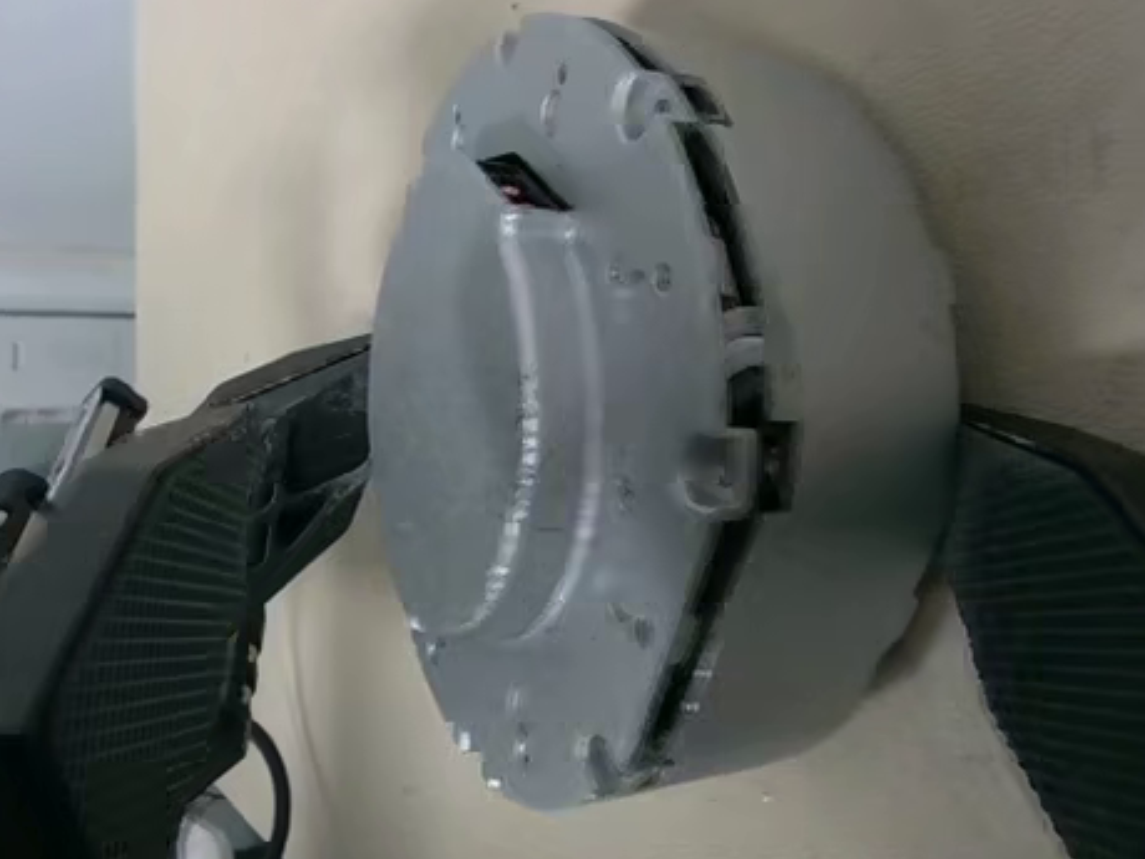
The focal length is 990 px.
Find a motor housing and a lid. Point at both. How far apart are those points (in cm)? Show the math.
Motor housing: pixel (825, 402), depth ≈ 7.8 cm
Lid: pixel (514, 446), depth ≈ 9.6 cm
Difference in the image plane ≈ 2.5 cm
Depth difference = 9.6 - 7.8 = 1.8 cm
Total distance = √(difference in the image plane² + depth difference²) = √(2.5² + 1.8²) = 3.1 cm
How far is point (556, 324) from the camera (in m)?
0.091
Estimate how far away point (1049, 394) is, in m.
0.089
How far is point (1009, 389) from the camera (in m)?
0.093
